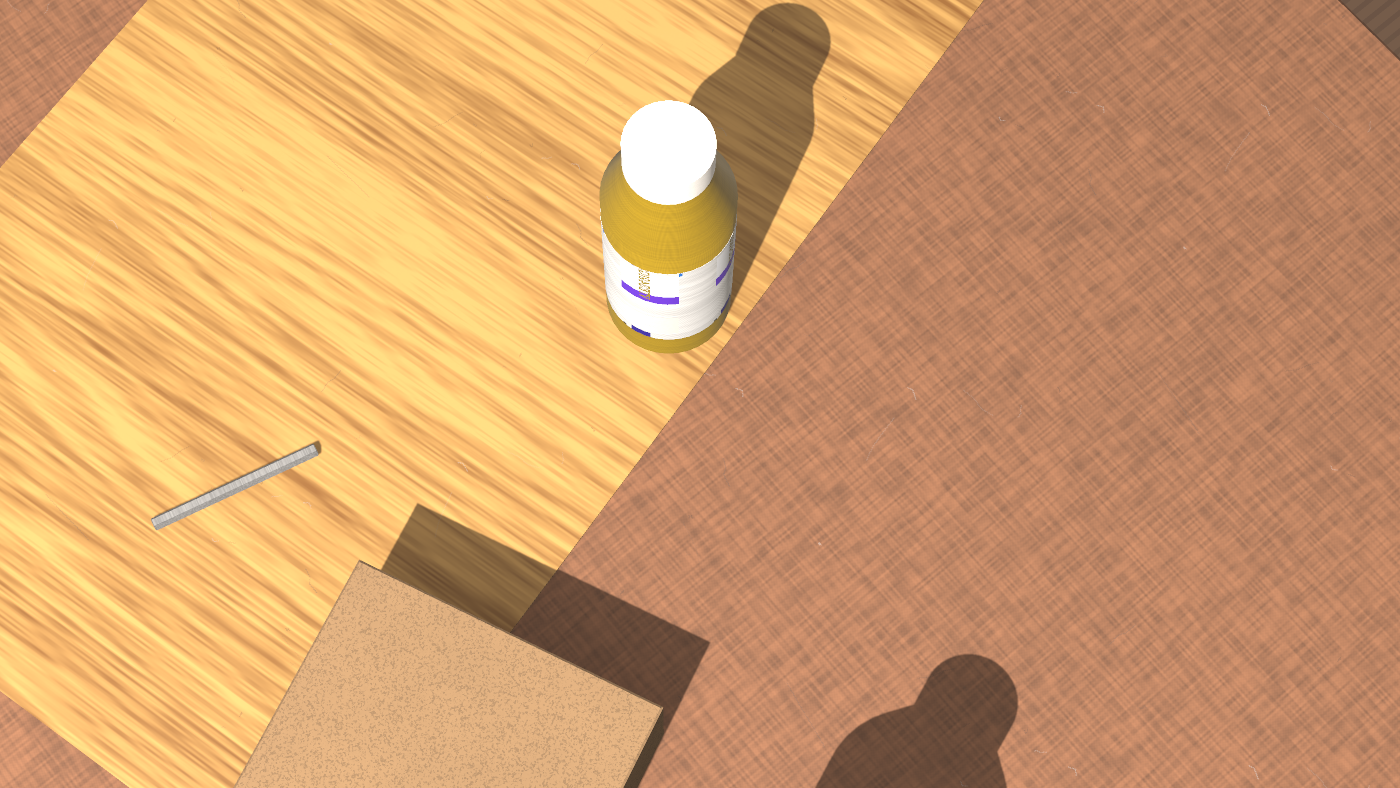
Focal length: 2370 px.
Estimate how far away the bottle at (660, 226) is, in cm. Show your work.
Real size ~ 4.4 cm
Edge pixels: (601, 230), (735, 223)
Apparent size = sqrt((735 - 601)**2 + (230 - 223)**2) = 134 px
Distance = focal length * real size / apparent size = 2370 * 4.4 / 134 = 77.8 cm
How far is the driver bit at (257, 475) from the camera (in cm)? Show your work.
Real size ~ 6.2 cm
Edge pixels: (153, 524), (315, 449)
Apparent size = sqrt((315 - 153)**2 + (524 - 449)**2) = 179 px
Distance = focal length * real size / apparent size = 2370 * 6.2 / 179 = 82.1 cm
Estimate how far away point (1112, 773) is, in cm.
80.9
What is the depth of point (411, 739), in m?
0.760
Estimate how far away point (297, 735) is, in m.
0.760
